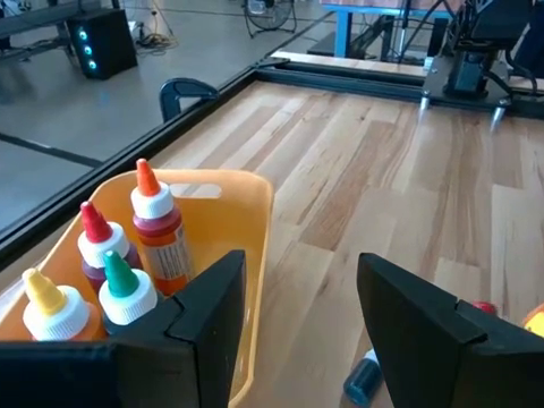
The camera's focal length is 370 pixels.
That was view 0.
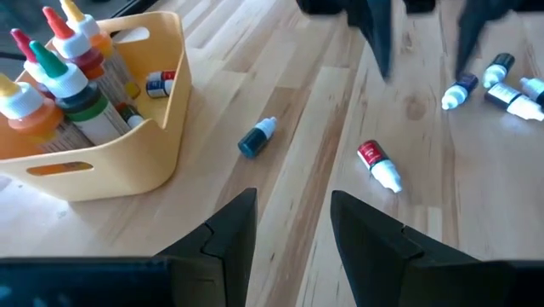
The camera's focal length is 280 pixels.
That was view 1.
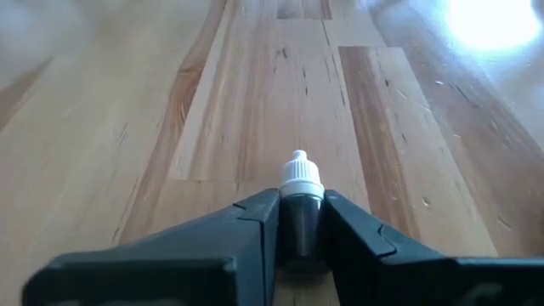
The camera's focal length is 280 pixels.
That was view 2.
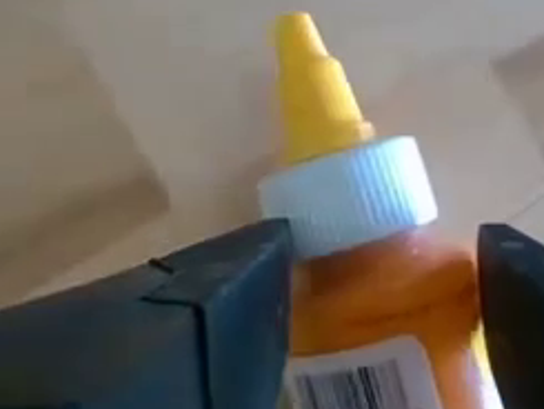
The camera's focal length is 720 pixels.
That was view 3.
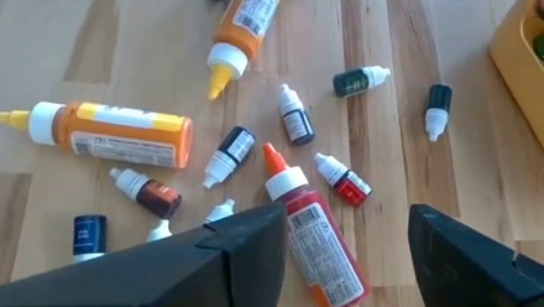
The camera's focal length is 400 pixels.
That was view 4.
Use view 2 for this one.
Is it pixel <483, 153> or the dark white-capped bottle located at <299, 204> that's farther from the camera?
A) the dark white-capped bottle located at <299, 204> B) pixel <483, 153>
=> B)
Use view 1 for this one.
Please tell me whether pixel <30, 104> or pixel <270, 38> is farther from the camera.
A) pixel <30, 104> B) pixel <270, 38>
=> B)
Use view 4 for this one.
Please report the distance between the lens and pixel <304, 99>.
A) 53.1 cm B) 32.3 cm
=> B)
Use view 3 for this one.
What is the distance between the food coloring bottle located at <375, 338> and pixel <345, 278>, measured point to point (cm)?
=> 0.9 cm.
